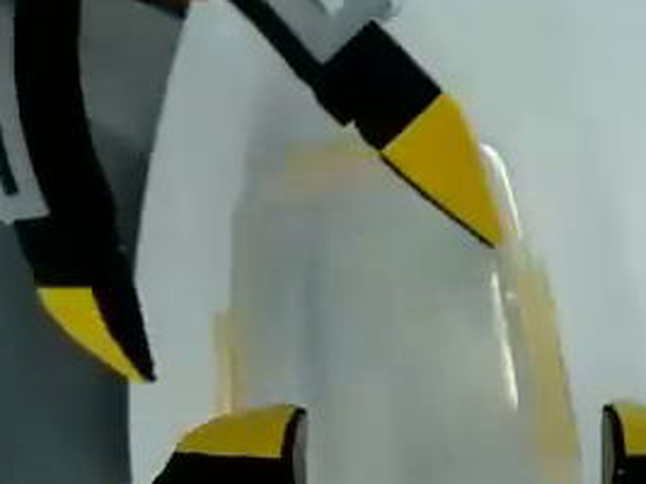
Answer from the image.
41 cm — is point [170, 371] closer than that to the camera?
yes
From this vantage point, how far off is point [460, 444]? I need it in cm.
20.6 cm
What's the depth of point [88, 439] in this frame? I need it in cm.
28.5 cm
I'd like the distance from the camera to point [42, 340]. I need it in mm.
289 mm
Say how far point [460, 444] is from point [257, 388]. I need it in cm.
10.5 cm
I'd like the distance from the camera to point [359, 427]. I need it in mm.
227 mm
